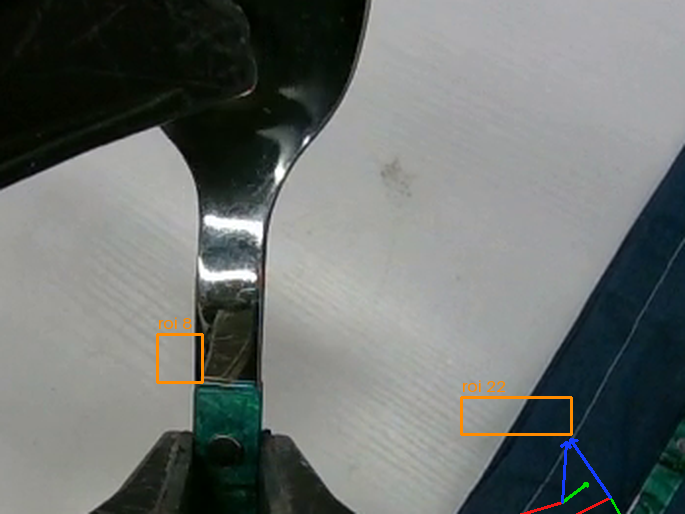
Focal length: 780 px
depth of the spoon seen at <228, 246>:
13.0 centimetres
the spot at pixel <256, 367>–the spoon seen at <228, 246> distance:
2.1 centimetres
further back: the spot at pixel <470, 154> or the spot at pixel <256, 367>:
the spot at pixel <470, 154>
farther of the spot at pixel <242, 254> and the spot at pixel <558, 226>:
the spot at pixel <558, 226>
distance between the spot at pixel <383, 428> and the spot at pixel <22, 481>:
16.9 centimetres
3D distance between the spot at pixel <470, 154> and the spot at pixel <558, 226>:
5.1 centimetres
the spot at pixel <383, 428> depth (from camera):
33.8 centimetres
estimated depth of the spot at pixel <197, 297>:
13.0 centimetres
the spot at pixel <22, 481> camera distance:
33.5 centimetres
